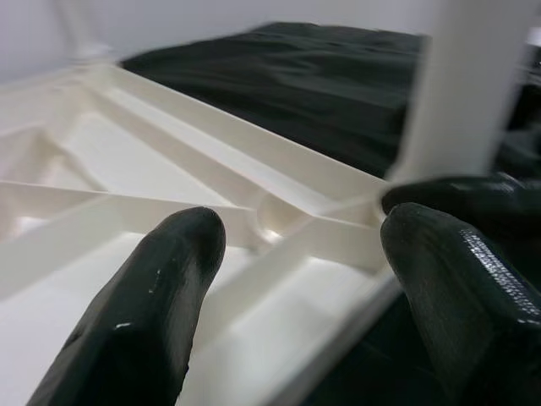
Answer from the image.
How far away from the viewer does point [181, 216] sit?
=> about 8.9 cm
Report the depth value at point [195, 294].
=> about 7.7 cm
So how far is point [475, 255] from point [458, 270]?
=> about 0.4 cm
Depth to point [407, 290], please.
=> about 8.9 cm
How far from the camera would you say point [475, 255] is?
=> about 6.5 cm
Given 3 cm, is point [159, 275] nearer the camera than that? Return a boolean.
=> false
